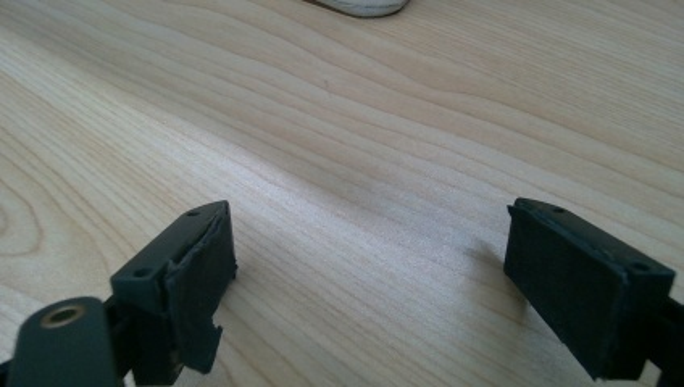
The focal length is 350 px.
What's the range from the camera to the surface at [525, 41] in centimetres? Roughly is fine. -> 15 centimetres.
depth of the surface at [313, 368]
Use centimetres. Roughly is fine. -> 9 centimetres.
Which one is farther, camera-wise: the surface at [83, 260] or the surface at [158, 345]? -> The surface at [83, 260].
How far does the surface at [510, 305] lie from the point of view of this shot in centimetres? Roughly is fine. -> 10 centimetres.
